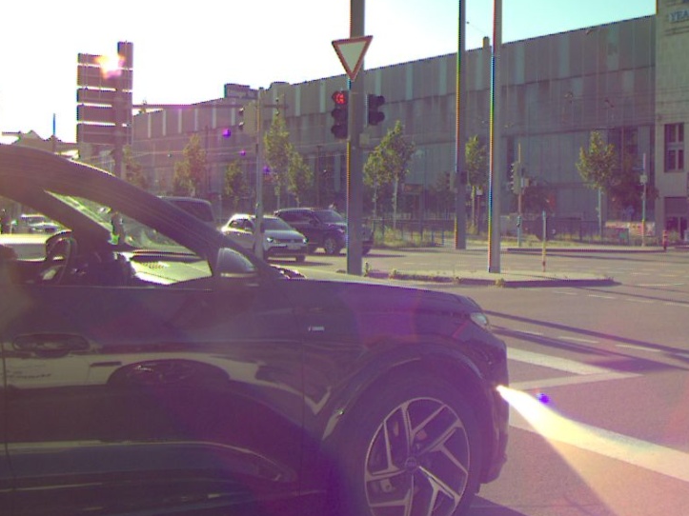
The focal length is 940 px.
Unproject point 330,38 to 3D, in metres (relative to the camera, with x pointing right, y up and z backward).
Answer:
(-0.27, 3.72, -16.28)

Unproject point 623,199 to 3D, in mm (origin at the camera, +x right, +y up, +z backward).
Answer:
(21065, 4367, -71807)

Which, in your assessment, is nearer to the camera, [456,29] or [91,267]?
[91,267]

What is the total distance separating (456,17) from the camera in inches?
1590

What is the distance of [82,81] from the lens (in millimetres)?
32032

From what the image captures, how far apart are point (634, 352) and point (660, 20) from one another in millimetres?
70382

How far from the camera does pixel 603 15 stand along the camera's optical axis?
77743 millimetres

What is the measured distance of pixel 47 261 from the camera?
15.5ft

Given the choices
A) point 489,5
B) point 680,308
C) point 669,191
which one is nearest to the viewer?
point 680,308

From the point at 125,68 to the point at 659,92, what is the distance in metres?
52.7

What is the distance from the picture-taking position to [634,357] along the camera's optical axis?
29.5 feet

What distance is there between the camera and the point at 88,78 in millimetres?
32110

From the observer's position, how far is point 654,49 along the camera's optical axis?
74011 mm

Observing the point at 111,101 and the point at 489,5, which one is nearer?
the point at 489,5

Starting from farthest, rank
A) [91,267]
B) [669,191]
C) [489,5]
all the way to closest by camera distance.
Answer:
[669,191]
[489,5]
[91,267]

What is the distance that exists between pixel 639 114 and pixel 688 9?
8573 mm

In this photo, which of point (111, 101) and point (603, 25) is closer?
point (111, 101)

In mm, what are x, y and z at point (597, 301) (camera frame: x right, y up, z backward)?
(3662, -579, -13824)

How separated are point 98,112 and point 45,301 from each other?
95.6 feet

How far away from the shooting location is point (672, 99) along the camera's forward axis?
2871 inches

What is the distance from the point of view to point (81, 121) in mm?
32092

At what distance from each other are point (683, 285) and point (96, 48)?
22.2 meters

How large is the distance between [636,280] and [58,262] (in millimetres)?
15142
